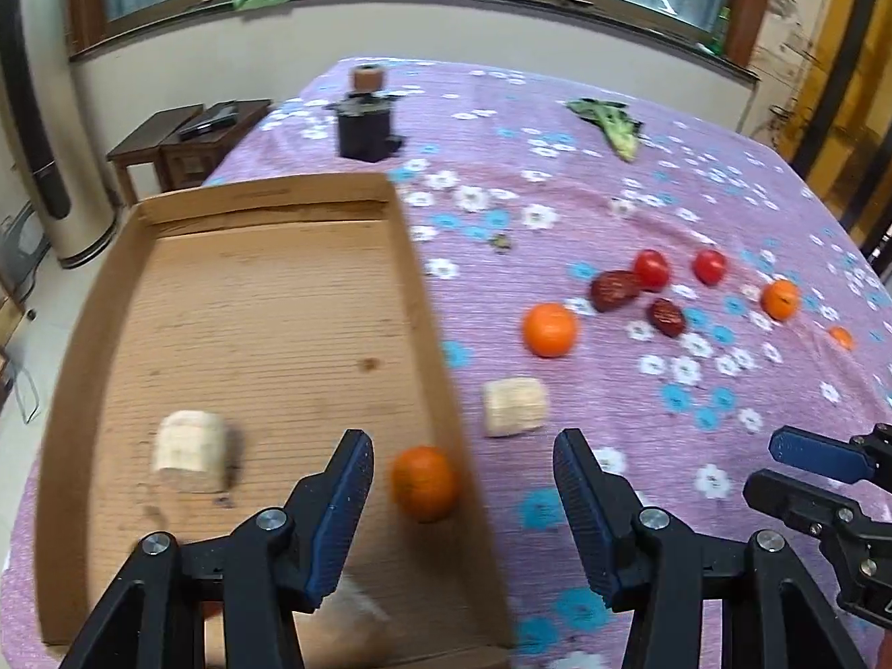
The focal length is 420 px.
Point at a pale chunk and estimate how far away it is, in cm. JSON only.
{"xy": [190, 452], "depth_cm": 14.1}
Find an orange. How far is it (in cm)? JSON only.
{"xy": [426, 482], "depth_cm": 15.9}
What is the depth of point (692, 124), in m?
0.621
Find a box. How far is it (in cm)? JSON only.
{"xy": [147, 307], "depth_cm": 21.7}
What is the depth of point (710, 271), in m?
0.300
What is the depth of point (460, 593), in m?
0.155
